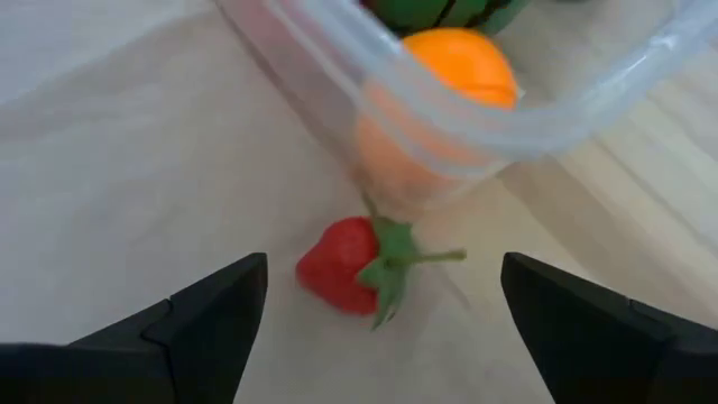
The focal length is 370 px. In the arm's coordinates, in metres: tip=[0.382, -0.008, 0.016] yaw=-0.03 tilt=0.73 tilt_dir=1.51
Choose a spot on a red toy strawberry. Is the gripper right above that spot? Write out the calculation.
Red toy strawberry: at (352, 268)
Where the gripper would land: (388, 272)
Gap right in the image: about -0.011 m
Gap up in the image: about 0.002 m
Image right, in the arm's axes = (cos(yaw), sin(yaw)) = (cos(-0.03), sin(-0.03)) = (1.000, -0.030)
Image up, in the arm's axes = (-sin(yaw), cos(yaw)) = (0.030, 1.000)
Move = gap right * image right + gap up * image up = -0.011 * (1.000, -0.030) + 0.002 * (0.030, 1.000) = (-0.011, 0.002) m
New position = tip + move = (0.382, -0.008) + (-0.011, 0.002) = (0.371, -0.006) m
Distance to move = sqrt((-0.011)^2 + 0.002^2) = 0.011 m
Lined up (within 0.02 m)? 0.011 < 0.02, so yes
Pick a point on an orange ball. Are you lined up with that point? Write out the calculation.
Orange ball: at (457, 54)
Where the gripper would land: (388, 272)
Gap right in the image: about 0.020 m
Gap up in the image: about 0.063 m
Image right, in the arm's axes = (cos(yaw), sin(yaw)) = (cos(-0.03), sin(-0.03)) = (1.000, -0.030)
Image up, in the arm's axes = (-sin(yaw), cos(yaw)) = (0.030, 1.000)
Move = gap right * image right + gap up * image up = 0.020 * (1.000, -0.030) + 0.063 * (0.030, 1.000) = (0.022, 0.062) m
New position = tip + move = (0.382, -0.008) + (0.022, 0.062) = (0.404, 0.054) m
Distance to move = sqrt(0.022^2 + 0.062^2) = 0.066 m
Lined up (within 0.02 m)? 0.066 >= 0.02, so no
